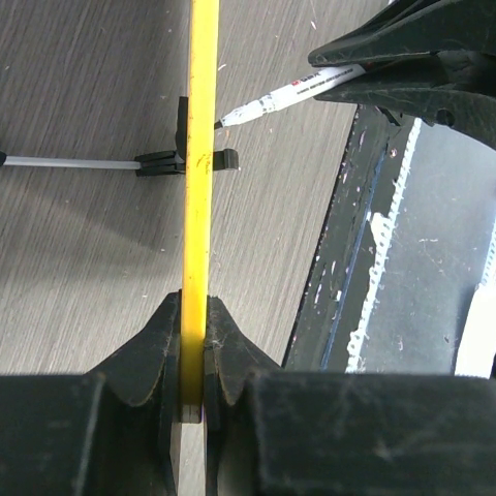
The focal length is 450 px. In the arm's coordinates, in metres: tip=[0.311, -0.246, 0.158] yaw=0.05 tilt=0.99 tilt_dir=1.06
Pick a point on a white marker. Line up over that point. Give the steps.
White marker: pixel (331, 76)
Spot straight below the gripper: (39, 265)
Offset right in the image ~ 0.104 m
Offset up in the image ~ 0.099 m
Image right, in the arm's axes = (cos(yaw), sin(yaw)) = (cos(0.05), sin(0.05)) = (0.999, 0.050)
Image up, in the arm's axes = (-sin(yaw), cos(yaw)) = (-0.050, 0.999)
Move = offset right * image right + offset up * image up = 0.104 * (0.999, 0.050) + 0.099 * (-0.050, 0.999) = (0.099, 0.104) m
Target = tip + move = (0.311, -0.246) + (0.099, 0.104) = (0.410, -0.142) m
Distance to move = sqrt(0.099**2 + 0.104**2) = 0.144 m
Lined up before moving (within 0.02 m)? 0.144 >= 0.02, so no
